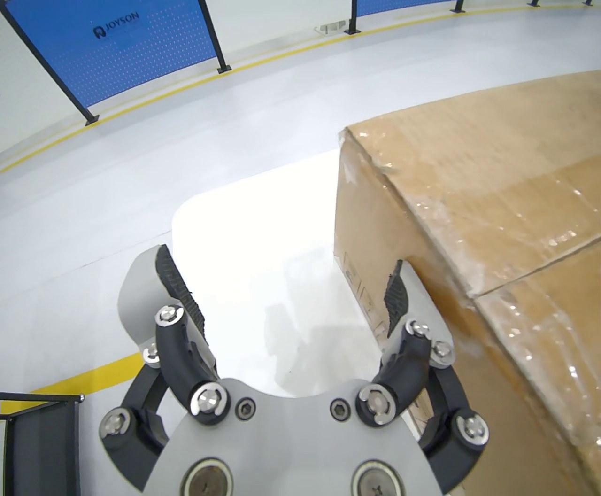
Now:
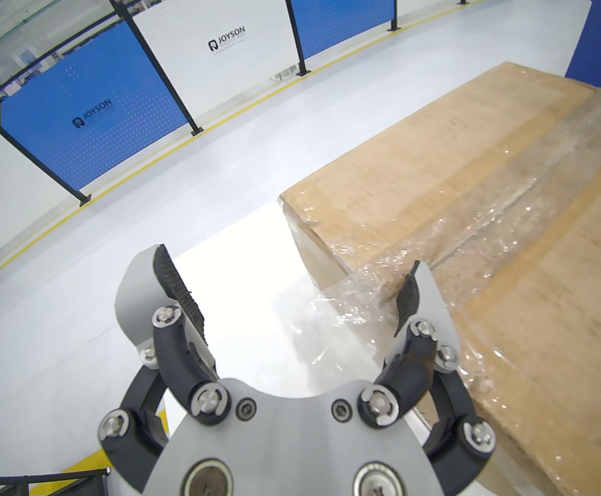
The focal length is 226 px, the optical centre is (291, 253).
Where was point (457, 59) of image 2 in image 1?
[516, 61]
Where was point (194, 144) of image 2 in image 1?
[219, 82]
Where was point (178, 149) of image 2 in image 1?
[200, 84]
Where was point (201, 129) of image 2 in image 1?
[228, 68]
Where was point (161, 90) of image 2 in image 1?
[195, 14]
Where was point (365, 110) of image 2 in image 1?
[411, 88]
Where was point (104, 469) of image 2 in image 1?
[77, 396]
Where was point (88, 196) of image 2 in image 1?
[96, 116]
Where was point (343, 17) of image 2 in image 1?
out of view
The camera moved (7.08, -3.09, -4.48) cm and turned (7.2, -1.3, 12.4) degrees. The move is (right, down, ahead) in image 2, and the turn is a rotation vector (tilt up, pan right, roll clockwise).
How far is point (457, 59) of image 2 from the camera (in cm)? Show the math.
Match in image 1: (516, 61)
Lens distortion: too large to triangulate
Depth ≈ 193.4 cm
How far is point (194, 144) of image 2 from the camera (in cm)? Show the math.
Match in image 1: (219, 82)
Lens distortion: too large to triangulate
Depth ≈ 227.7 cm
